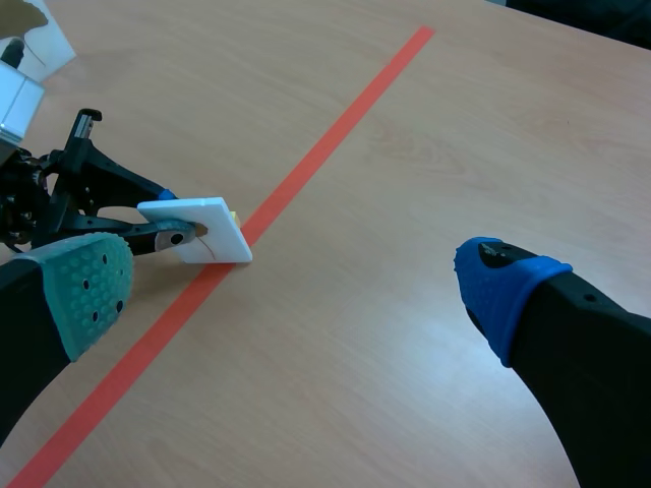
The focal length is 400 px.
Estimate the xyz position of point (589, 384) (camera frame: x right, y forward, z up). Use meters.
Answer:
(0.045, 0.069, -0.025)

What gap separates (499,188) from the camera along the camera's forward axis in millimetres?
371

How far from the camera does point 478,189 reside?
0.37 meters

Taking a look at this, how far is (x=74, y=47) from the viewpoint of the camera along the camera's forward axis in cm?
48.9

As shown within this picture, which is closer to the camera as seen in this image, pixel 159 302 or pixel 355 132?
pixel 159 302

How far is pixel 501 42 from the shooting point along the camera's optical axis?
47.9 centimetres

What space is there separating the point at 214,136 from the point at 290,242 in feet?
0.50

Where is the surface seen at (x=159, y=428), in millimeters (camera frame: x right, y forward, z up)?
(-120, 274, -130)

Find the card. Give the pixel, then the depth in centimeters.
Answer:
(203, 228), 28.6 centimeters

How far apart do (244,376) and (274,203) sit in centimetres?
15.4

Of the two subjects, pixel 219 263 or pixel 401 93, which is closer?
pixel 219 263

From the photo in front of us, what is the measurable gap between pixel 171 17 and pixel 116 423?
490 mm

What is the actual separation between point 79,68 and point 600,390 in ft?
1.90

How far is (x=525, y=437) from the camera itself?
268 millimetres

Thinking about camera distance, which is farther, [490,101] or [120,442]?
[490,101]

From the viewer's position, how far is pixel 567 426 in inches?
2.96

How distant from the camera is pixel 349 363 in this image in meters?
0.29

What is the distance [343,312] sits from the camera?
1.032ft
